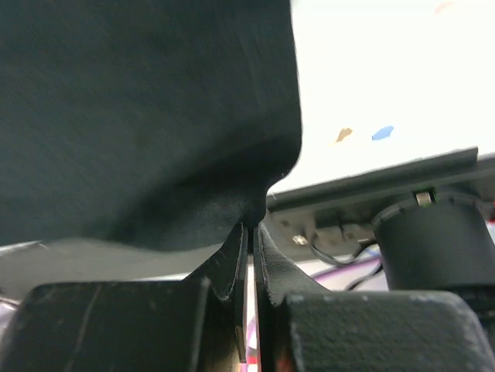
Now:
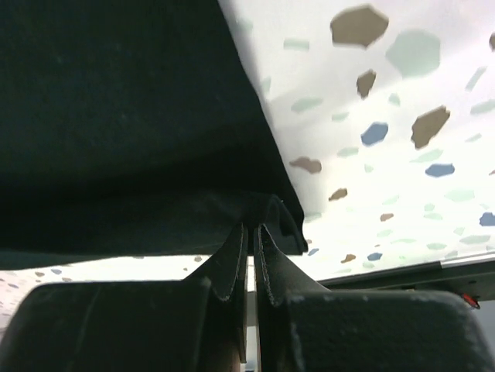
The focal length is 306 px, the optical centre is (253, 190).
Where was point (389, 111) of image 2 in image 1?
out of view
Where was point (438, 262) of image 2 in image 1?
[474, 151]
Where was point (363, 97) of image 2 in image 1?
out of view
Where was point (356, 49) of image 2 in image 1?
out of view
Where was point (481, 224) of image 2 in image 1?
out of view
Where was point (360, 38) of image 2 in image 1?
out of view
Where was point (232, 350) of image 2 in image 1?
on the gripper
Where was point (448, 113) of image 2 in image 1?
out of view
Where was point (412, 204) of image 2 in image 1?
out of view
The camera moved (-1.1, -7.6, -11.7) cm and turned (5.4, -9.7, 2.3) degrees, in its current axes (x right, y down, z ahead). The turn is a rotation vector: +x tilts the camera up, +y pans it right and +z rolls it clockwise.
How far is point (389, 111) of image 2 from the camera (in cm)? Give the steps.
Same point in image 1: out of view, so can't triangulate
Depth by eye: about 14.6 cm
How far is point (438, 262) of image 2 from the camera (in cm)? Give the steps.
Same point in image 1: (474, 151)
Lens distortion: small
With the camera's turn undone = (474, 151) rotated by (-5.4, 9.7, -2.3) degrees = (560, 165)
Shift in x = 560 - 438 = 122 px
Pixels from centre = 560 - 253 = 307 px
Depth = (focal length * move right - pixels from centre * move ahead) / shift = (306 * (-1.1) - 307 * (-11.7)) / 122 = (-336.6 - (-3591.9)) / 122 = 3255.3 / 122 = 26.7 cm
